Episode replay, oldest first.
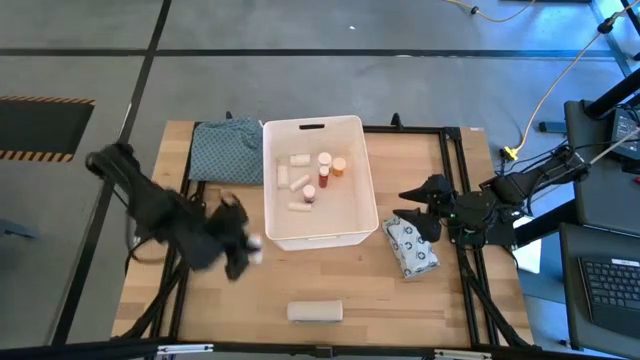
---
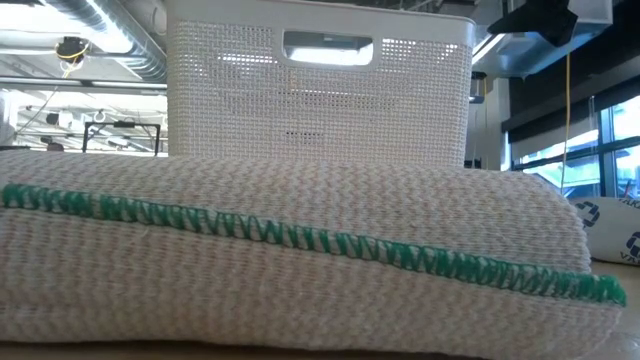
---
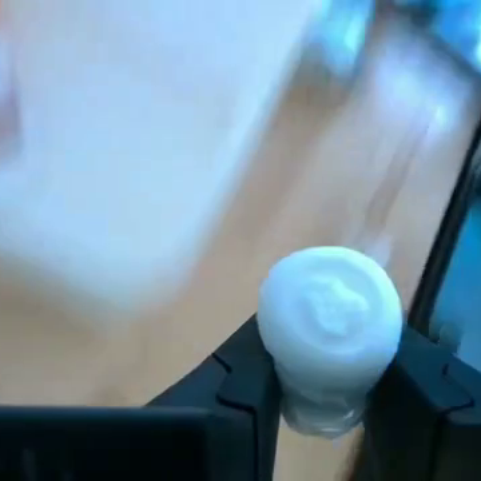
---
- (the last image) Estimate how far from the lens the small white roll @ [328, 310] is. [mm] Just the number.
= 73
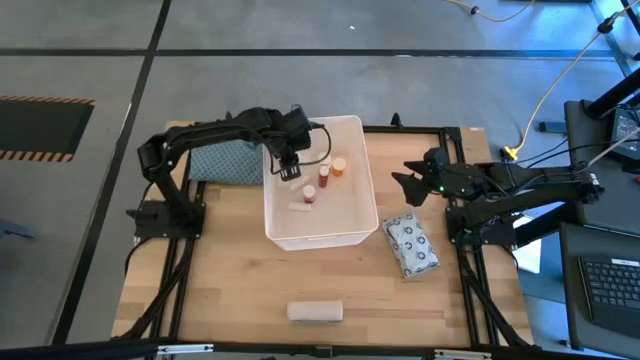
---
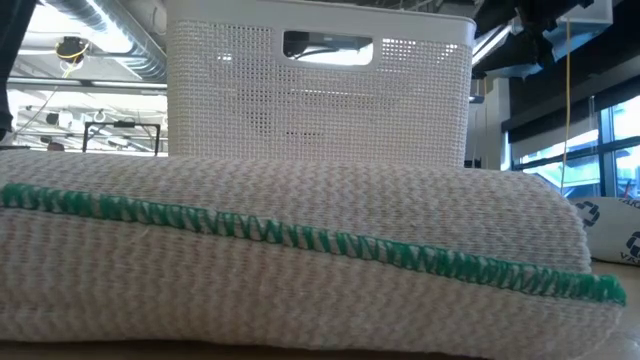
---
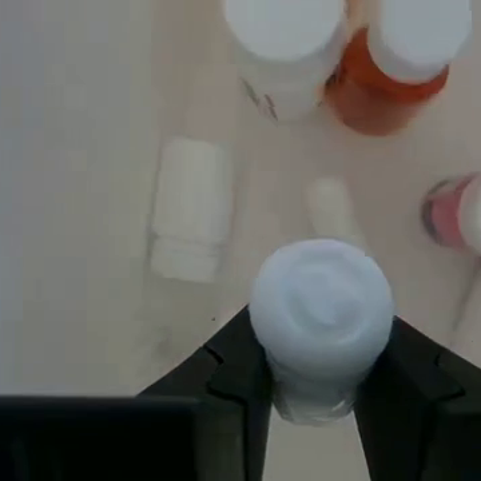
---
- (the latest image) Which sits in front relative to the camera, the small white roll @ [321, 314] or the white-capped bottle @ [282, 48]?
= small white roll
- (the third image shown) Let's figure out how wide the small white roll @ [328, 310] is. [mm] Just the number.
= 24
